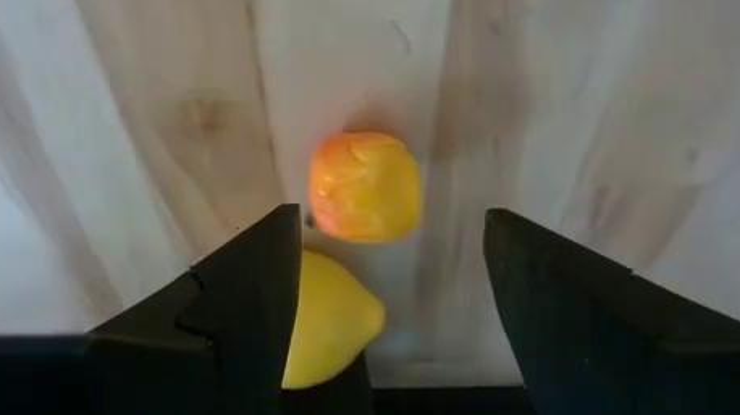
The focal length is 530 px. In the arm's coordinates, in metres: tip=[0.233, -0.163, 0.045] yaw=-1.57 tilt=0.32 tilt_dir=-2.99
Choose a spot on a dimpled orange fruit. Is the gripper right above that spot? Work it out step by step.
Dimpled orange fruit: pixel (364, 184)
Spot straight below the gripper: (381, 142)
Offset right in the picture ~ -0.005 m
Offset up in the picture ~ -0.007 m
Picture right, in the arm's axes = (cos(yaw), sin(yaw)) = (cos(-1.57), sin(-1.57)) = (0.001, -1.000)
Picture up, in the arm's axes = (-sin(yaw), cos(yaw)) = (1.000, 0.001)
Move = offset right * picture right + offset up * picture up = -0.005 * (0.001, -1.000) + (-0.007) * (1.000, 0.001) = (-0.007, 0.005) m
Target = tip + move = (0.233, -0.163) + (-0.007, 0.005) = (0.226, -0.158) m
Distance to move = sqrt((-0.007)**2 + 0.005**2) = 0.009 m
Lined up (within 0.02 m)? 0.009 < 0.02, so yes
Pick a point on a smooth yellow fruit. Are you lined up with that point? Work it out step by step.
Smooth yellow fruit: pixel (330, 320)
Spot straight below the gripper: (381, 142)
Offset right in the picture ~ -0.015 m
Offset up in the picture ~ -0.066 m
Picture right, in the arm's axes = (cos(yaw), sin(yaw)) = (cos(-1.57), sin(-1.57)) = (0.001, -1.000)
Picture up, in the arm's axes = (-sin(yaw), cos(yaw)) = (1.000, 0.001)
Move = offset right * picture right + offset up * picture up = -0.015 * (0.001, -1.000) + (-0.066) * (1.000, 0.001) = (-0.066, 0.015) m
Target = tip + move = (0.233, -0.163) + (-0.066, 0.015) = (0.167, -0.148) m
Distance to move = sqrt((-0.066)**2 + 0.015**2) = 0.068 m
Lined up (within 0.02 m)? 0.068 >= 0.02, so no
